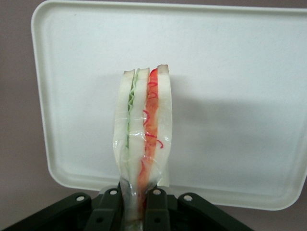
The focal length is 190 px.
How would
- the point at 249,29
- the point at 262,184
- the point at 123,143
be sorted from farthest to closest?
the point at 262,184 → the point at 249,29 → the point at 123,143

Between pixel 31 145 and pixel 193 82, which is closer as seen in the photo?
pixel 193 82

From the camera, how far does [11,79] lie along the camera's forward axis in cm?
27.1

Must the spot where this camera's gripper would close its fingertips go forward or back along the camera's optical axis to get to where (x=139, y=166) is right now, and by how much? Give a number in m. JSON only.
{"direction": "back", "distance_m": 0.033}

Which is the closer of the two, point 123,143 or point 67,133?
point 123,143

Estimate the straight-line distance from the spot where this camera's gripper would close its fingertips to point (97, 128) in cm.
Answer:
14.1

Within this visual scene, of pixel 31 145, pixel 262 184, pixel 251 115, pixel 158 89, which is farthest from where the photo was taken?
pixel 31 145

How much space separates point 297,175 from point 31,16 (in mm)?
425

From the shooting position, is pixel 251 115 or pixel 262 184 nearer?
pixel 251 115

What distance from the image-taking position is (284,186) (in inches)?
10.76

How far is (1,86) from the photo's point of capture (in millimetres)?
275

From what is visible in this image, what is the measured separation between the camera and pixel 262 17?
0.710 feet

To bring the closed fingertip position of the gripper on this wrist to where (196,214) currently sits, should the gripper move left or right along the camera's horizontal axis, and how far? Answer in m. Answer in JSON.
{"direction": "right", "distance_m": 0.034}

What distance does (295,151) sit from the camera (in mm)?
257

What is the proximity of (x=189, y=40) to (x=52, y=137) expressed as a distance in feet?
0.81

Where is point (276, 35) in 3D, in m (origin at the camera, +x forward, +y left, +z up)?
(0.220, -0.145, 0.098)

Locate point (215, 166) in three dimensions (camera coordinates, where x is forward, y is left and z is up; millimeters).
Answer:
(276, -90, -71)

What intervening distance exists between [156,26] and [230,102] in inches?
5.34

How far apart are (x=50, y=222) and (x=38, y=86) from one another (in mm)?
223

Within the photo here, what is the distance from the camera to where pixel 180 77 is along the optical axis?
0.24 metres

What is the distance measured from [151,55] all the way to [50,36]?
0.14m

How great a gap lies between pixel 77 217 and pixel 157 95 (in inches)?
4.11

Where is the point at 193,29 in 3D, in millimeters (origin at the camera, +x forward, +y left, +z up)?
(227, -47, 108)

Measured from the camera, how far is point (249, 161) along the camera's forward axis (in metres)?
0.27

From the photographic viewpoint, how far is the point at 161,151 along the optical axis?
0.446 feet

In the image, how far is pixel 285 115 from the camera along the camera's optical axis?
0.803ft

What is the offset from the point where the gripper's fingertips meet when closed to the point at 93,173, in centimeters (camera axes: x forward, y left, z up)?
(13.7, 8.7, -3.7)
